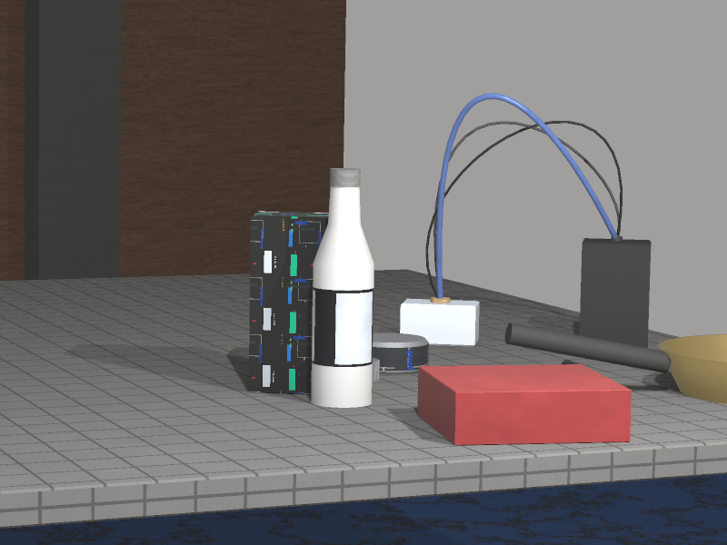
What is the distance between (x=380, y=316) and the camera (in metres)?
2.792

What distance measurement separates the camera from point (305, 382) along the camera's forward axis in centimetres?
216.5

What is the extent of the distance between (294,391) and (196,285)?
37.67 inches

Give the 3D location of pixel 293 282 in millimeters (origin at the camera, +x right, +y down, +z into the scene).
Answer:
(-71, 10, 2155)

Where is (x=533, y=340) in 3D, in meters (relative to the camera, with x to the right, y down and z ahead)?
(0.171, 0.068, 2.162)

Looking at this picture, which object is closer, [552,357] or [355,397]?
[355,397]

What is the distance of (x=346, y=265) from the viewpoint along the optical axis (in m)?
2.079

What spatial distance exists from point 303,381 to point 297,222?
0.161 metres

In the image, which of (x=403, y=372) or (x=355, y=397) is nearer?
(x=355, y=397)

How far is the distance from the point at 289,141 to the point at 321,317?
4791 mm

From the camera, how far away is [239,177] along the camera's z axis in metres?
6.567

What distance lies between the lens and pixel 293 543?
176.89 inches

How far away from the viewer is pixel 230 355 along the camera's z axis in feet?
7.954

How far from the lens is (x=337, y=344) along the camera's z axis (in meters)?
2.087

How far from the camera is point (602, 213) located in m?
2.490

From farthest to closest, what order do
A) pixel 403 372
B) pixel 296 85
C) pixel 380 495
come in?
pixel 296 85
pixel 403 372
pixel 380 495

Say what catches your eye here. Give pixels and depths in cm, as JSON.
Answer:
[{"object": "box", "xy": [523, 404], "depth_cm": 191.4}]

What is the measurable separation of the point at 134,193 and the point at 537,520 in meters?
1.798
